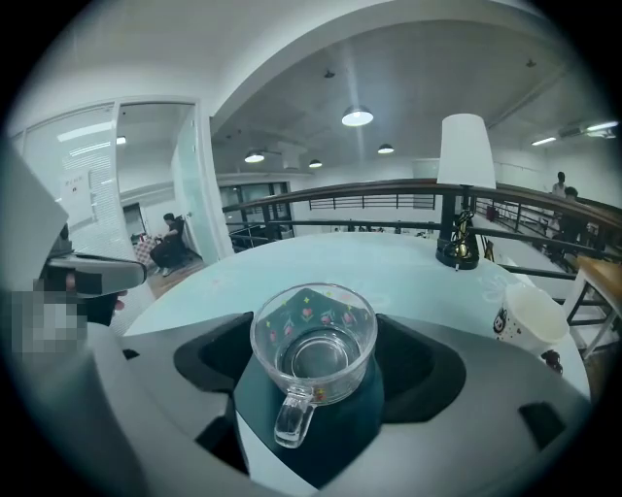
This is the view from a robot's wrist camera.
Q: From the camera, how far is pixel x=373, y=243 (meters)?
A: 0.51
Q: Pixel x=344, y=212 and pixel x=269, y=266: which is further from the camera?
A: pixel x=344, y=212
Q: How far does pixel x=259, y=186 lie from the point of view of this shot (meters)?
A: 5.80
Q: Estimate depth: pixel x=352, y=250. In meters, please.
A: 0.47
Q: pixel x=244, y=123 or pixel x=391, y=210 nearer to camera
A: pixel x=244, y=123
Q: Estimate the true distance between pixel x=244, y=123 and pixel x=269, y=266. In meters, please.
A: 4.59
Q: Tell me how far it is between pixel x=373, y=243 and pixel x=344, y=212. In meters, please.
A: 5.89
